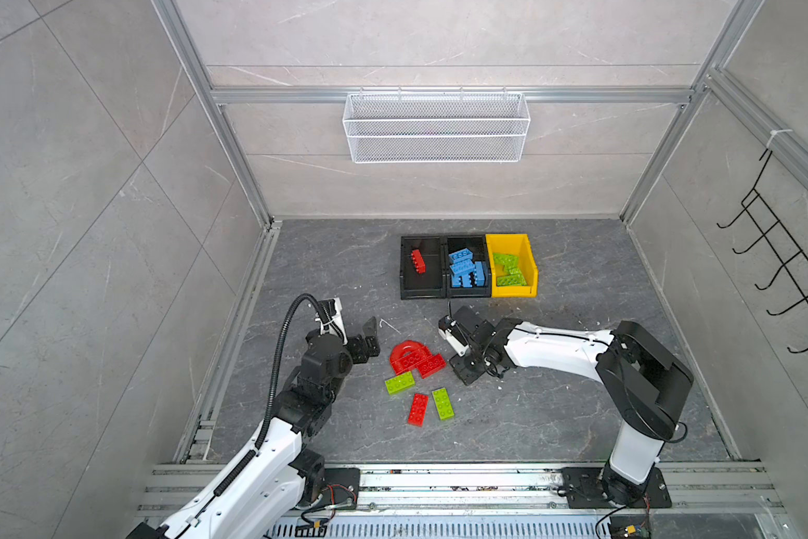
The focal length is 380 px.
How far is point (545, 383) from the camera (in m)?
0.890
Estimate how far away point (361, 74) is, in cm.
90.9
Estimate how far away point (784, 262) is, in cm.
70.1
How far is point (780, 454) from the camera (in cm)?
74.7
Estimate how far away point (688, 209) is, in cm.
101.0
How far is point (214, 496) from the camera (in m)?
0.463
